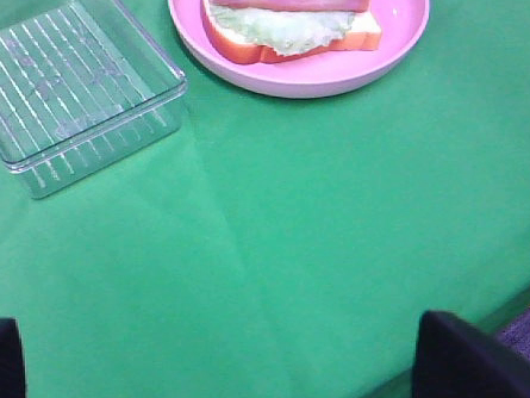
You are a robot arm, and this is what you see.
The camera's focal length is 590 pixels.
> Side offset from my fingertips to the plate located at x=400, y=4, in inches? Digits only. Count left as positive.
-6.3
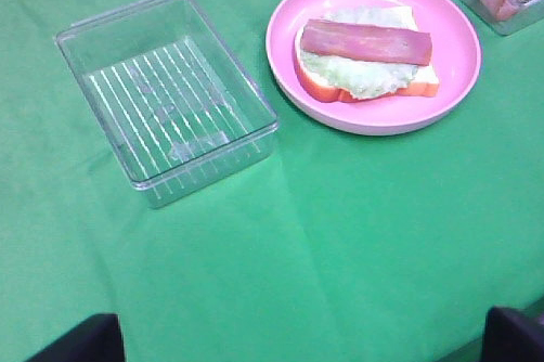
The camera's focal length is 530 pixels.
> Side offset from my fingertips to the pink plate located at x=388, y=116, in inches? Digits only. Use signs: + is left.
-3.5
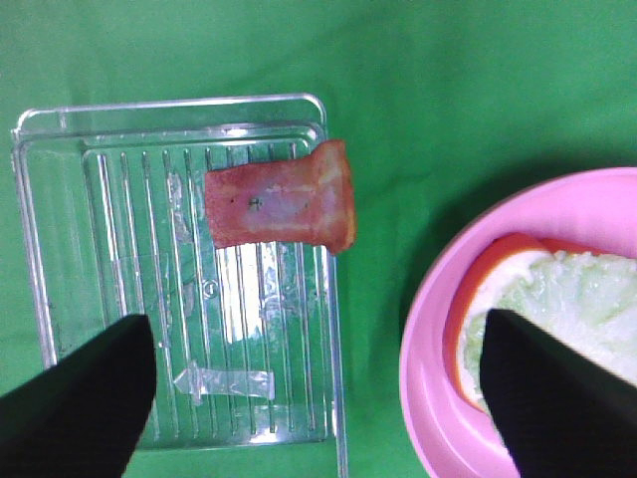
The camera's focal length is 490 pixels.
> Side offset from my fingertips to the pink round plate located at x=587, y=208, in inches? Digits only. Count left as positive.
-5.5
